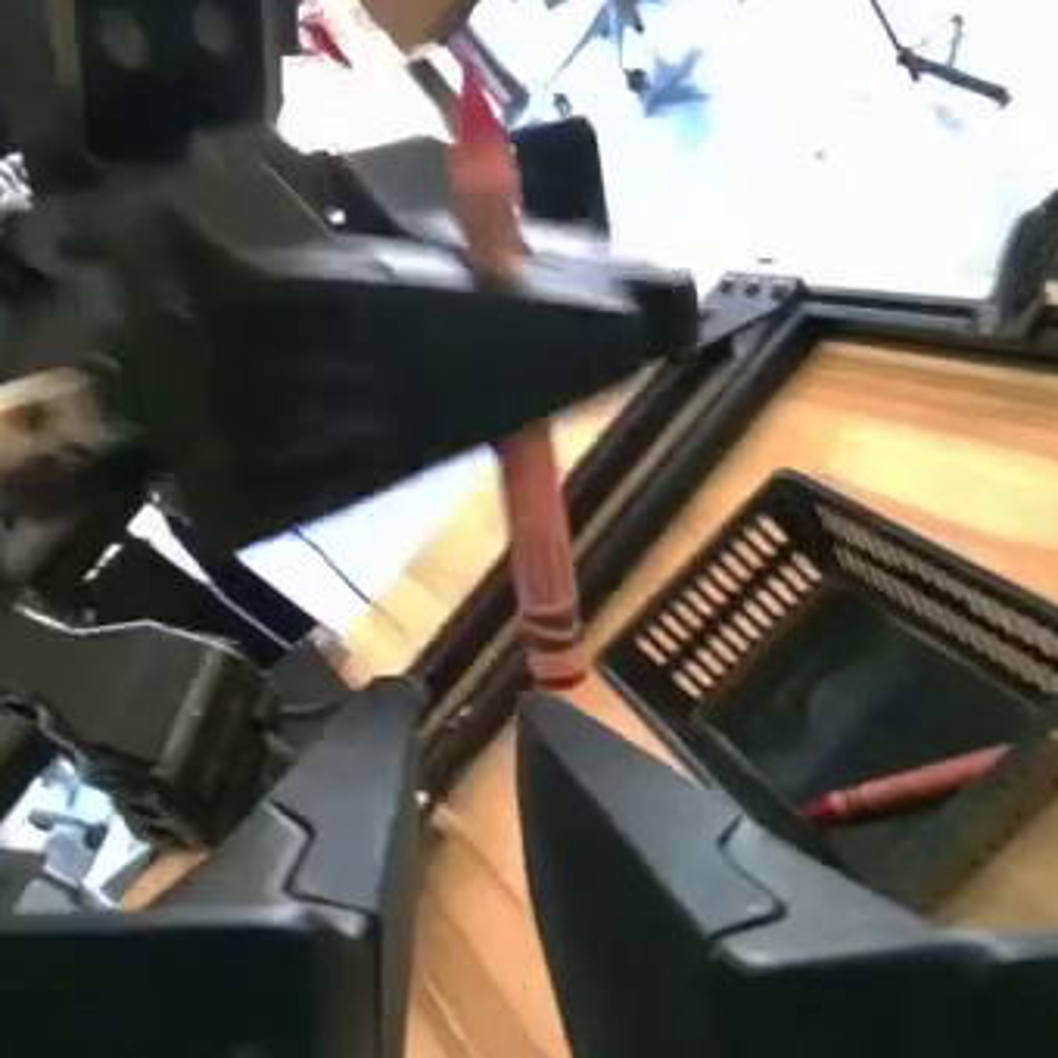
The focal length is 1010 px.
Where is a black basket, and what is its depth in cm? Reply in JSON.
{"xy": [832, 661], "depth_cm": 39.5}
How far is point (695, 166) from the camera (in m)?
2.566
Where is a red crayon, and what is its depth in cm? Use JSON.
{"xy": [882, 798], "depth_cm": 34.2}
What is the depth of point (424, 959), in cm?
45.4
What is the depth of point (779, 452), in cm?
48.9
